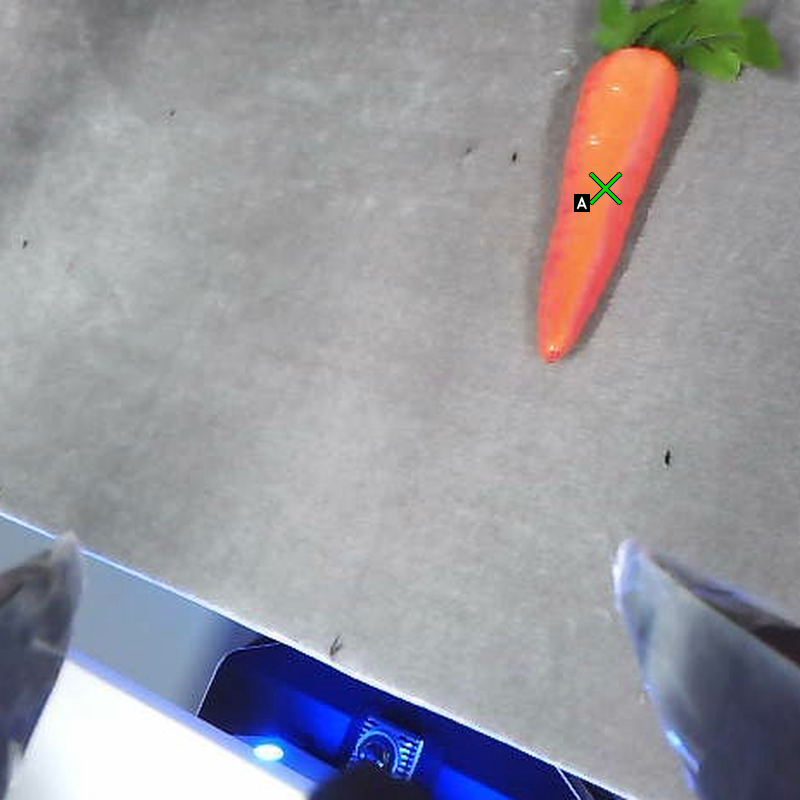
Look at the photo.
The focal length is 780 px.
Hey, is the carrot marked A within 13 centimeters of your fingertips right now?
nope
